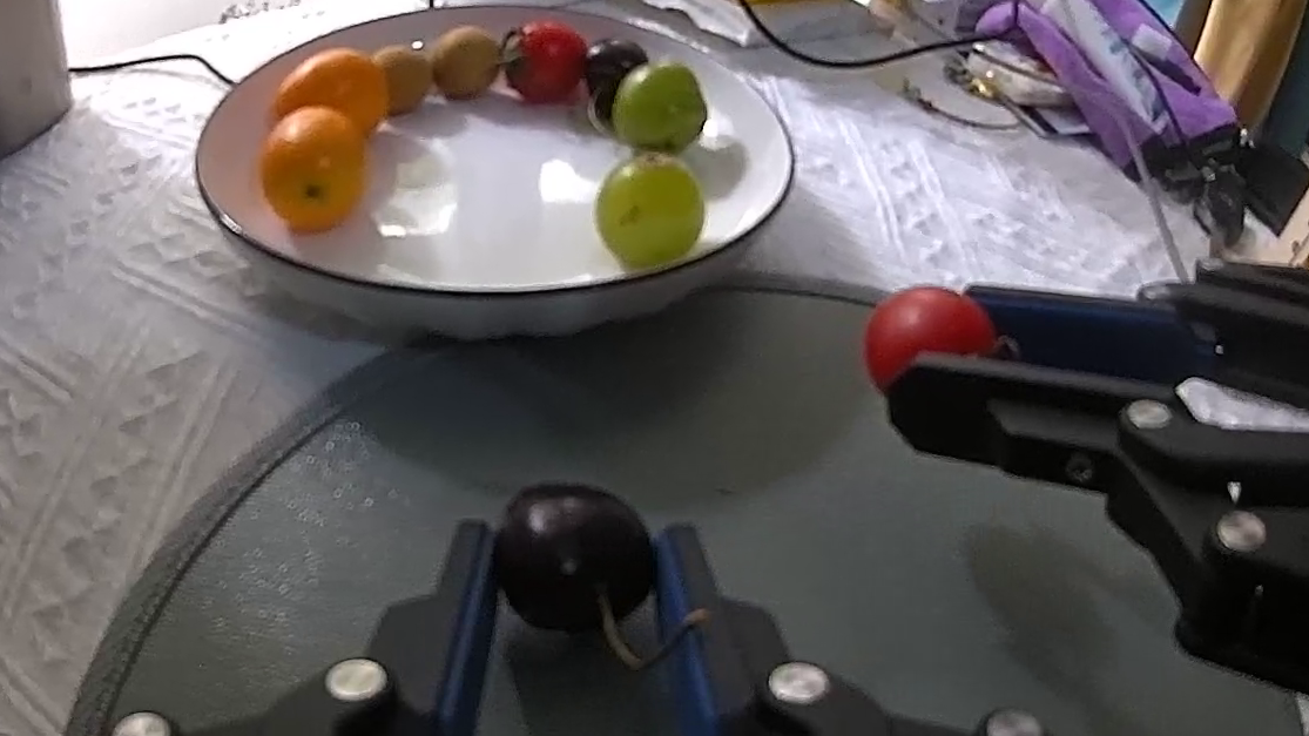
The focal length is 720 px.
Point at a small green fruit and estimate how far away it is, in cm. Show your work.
Position in the image: (649, 206)
Edges: (599, 232), (700, 189)
Apparent size = sqrt((700 - 599)**2 + (232 - 189)**2) = 110 px
Real size ~ 2.9 cm
Depth = focal length * real size / apparent size = 720 * 2.9 / 110 = 19.0 cm
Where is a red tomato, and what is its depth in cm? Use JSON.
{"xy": [911, 323], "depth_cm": 12.2}
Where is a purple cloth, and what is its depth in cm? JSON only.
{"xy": [1041, 41], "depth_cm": 31.0}
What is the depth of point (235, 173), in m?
0.183
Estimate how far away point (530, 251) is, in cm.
19.4
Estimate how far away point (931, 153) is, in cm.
27.2
